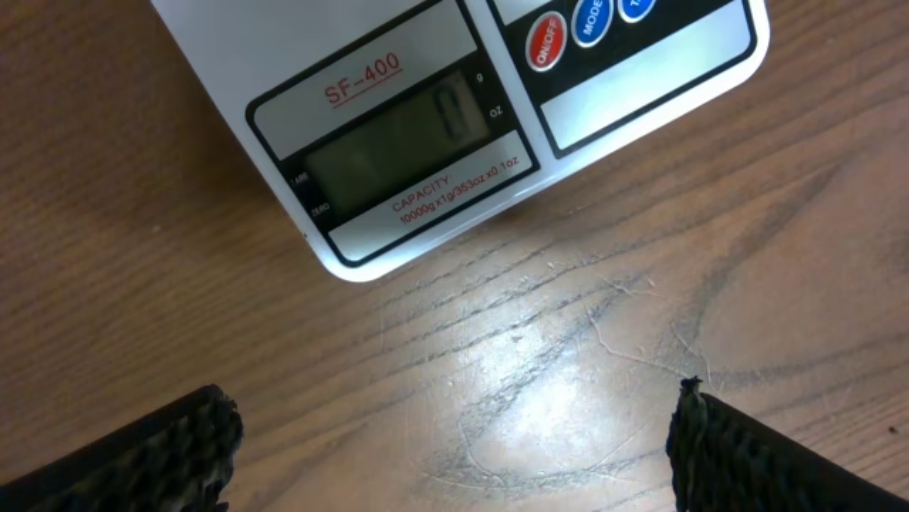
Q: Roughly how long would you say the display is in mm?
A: 52
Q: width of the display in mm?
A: 21
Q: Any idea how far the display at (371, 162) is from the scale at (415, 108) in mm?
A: 20
